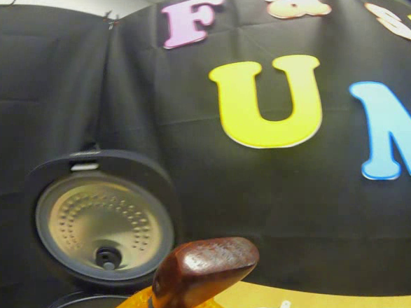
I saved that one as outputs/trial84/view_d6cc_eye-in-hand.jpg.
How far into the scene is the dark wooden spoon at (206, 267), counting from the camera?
6.5 centimeters.
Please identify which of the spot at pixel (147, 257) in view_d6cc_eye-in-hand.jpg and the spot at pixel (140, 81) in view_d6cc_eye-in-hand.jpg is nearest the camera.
The spot at pixel (147, 257) in view_d6cc_eye-in-hand.jpg.
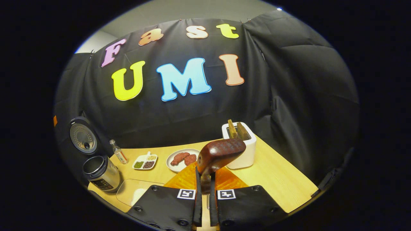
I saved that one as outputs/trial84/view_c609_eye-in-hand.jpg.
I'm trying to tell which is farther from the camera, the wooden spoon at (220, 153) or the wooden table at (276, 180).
The wooden table.
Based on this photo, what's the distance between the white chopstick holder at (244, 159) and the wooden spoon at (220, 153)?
35.2 centimeters.
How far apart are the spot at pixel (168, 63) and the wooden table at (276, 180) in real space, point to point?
100.1 centimeters.
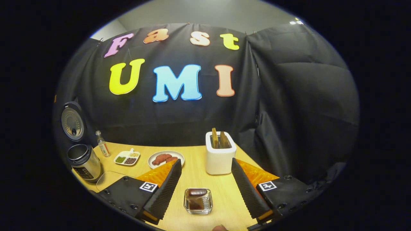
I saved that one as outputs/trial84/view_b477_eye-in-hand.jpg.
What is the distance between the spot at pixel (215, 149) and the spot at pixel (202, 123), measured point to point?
46.6 centimeters.
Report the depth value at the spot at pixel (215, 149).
36.8 centimeters.
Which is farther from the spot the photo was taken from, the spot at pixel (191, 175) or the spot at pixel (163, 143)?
The spot at pixel (163, 143).
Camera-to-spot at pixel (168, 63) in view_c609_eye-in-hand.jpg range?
65.3 centimeters.
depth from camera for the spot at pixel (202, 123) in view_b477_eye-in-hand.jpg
82.3 centimeters.
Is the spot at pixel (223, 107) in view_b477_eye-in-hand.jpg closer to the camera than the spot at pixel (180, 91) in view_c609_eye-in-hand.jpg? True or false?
False.
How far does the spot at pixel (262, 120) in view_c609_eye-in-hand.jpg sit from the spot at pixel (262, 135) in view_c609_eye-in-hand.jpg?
15.5 centimeters.
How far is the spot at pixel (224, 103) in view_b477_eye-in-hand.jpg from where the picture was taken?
85.2 centimeters.
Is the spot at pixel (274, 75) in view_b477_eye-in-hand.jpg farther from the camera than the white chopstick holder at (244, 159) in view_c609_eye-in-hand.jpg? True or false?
True.
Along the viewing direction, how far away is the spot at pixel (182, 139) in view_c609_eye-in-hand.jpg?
79.1 centimeters.
